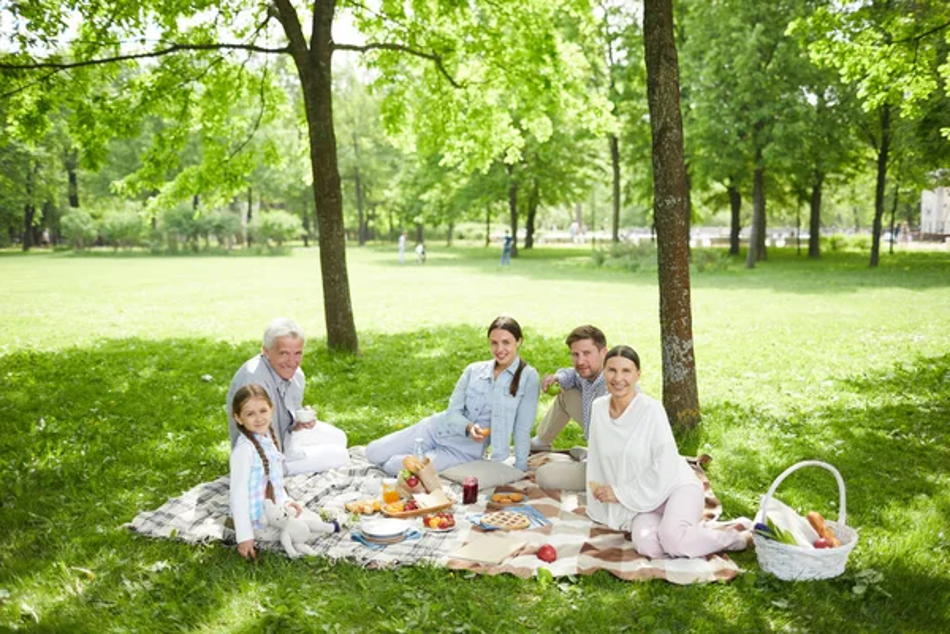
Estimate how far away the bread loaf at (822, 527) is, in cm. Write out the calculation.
Edges: (814, 511), (827, 548)
Actual span ≈ 28.9 cm
Apparent span = sqrt((827 - 814)^2 + (548 - 511)^2) = 39 px
Focal length ≈ 630 px
Distance = focal length * actual span / apparent span = 630 * 28.9 / 39 = 466.8 cm
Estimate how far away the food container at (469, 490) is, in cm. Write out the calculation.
Edges: (470, 477), (470, 504)
Actual span ≈ 25.7 cm
Apparent span = 504 - 477 = 27 px
Distance = focal length * actual span / apparent span = 630 * 25.7 / 27 = 599.7 cm
